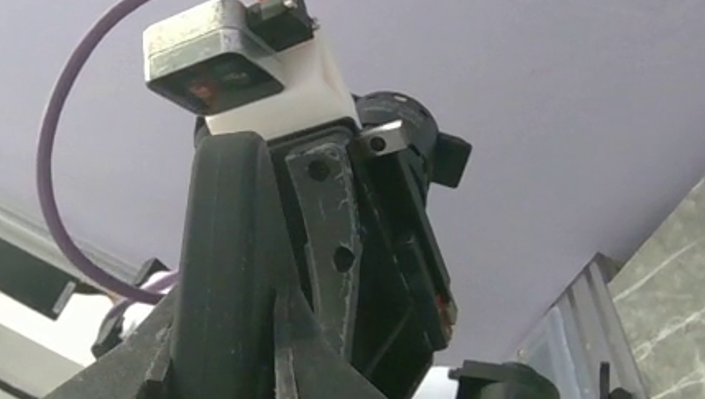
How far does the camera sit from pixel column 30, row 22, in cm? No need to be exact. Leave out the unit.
74
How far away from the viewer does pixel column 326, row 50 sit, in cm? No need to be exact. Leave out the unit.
27
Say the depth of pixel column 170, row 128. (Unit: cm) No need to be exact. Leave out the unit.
77
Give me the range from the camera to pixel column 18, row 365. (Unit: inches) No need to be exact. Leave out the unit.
127
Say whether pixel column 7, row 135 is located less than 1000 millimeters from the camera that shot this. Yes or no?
yes
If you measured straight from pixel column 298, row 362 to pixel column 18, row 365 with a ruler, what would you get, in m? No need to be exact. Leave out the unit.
3.59
